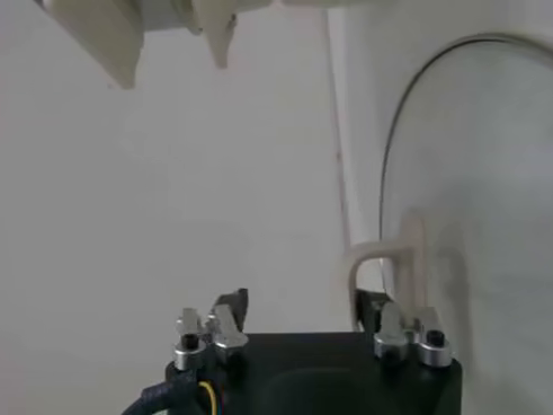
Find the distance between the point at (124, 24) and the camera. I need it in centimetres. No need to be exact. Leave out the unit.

21

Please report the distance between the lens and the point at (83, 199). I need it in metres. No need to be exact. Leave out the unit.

0.53

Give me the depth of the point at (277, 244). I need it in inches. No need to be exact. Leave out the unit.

22

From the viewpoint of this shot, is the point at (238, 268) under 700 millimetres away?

Yes

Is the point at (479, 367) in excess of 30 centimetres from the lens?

No

